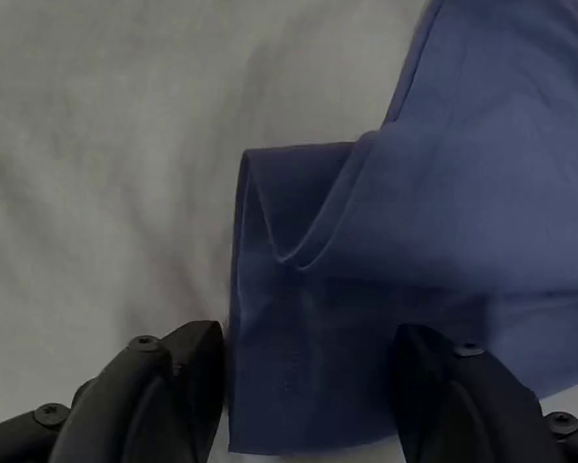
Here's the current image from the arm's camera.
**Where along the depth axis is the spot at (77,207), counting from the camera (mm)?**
122 mm

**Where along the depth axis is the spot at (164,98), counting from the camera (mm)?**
131 mm

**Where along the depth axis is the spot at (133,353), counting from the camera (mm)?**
91 mm

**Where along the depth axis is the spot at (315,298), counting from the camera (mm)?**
122 mm

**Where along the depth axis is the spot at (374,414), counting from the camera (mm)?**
122 mm

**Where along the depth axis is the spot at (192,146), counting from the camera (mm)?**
126 mm

